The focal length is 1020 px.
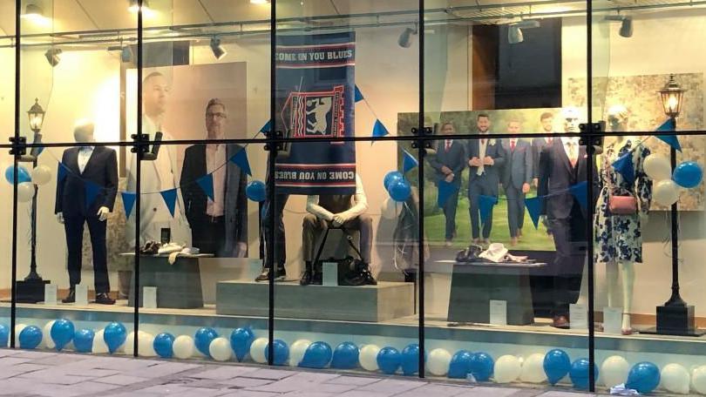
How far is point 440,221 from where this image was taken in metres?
9.45

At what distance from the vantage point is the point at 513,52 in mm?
9305

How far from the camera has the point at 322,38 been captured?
32.6 feet

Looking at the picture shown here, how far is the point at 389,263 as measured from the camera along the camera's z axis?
9641mm

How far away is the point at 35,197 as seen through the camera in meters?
11.2

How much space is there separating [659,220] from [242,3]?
14.9 feet

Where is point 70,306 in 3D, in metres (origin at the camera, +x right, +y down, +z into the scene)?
(-3.04, 1.16, 10.98)

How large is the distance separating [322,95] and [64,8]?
328 cm

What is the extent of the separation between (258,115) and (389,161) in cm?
147

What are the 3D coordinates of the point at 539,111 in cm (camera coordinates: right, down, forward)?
(166, -78, 912)

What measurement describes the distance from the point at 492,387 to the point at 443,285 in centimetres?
110

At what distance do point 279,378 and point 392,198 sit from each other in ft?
6.44

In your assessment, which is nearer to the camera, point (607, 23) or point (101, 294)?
point (607, 23)

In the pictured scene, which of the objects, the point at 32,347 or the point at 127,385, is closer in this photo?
the point at 127,385

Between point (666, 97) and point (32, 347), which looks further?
point (32, 347)

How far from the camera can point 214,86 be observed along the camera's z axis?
10.4 metres

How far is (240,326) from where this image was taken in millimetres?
10125

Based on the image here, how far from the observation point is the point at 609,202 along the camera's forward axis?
29.4 ft

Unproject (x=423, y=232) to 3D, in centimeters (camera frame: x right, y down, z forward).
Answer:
(65, 32, 944)

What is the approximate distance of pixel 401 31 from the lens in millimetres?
9586

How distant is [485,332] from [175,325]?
3.25 metres
